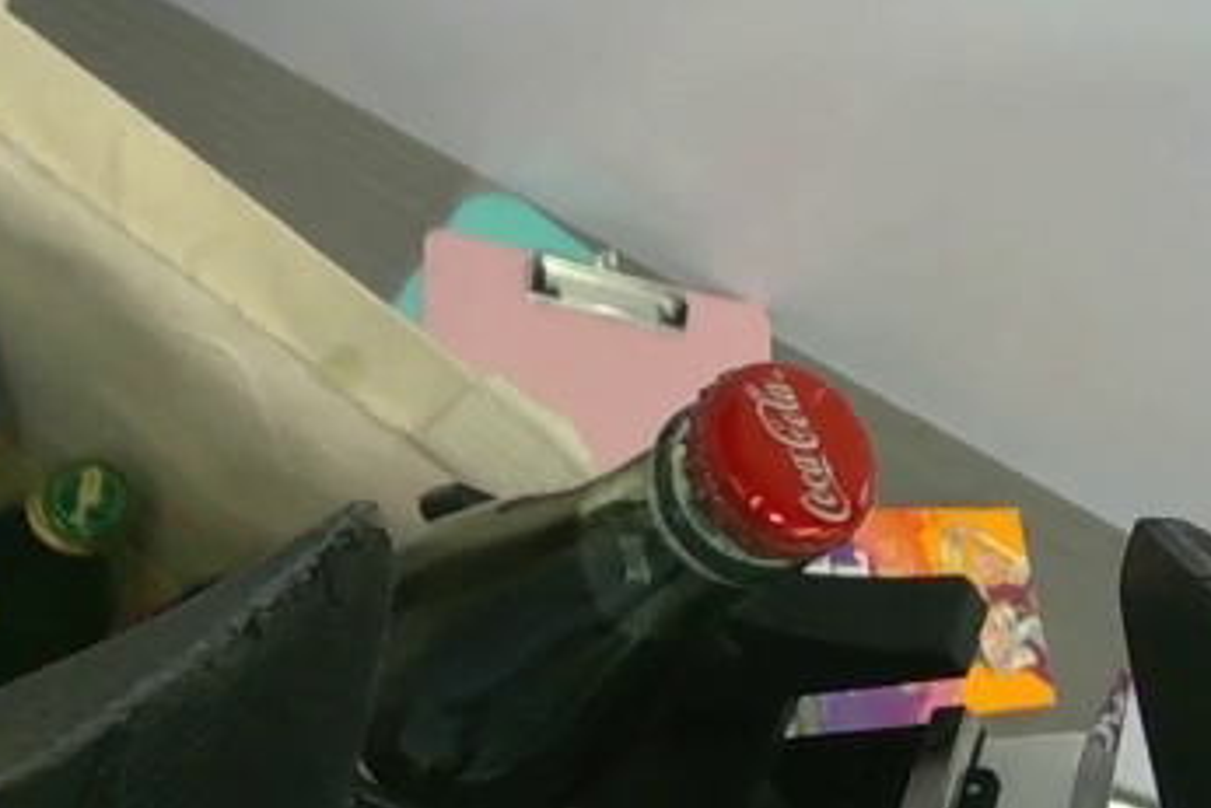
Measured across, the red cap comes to 2.6 cm.
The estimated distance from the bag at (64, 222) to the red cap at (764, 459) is 25.1 cm.
